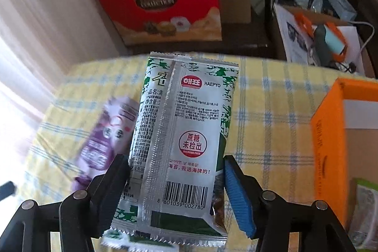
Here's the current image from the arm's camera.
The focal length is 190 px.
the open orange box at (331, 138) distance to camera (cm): 11.3
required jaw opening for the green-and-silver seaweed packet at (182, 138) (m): 0.057
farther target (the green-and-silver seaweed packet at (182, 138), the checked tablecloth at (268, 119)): checked tablecloth
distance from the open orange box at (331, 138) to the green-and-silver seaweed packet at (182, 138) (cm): 12.1
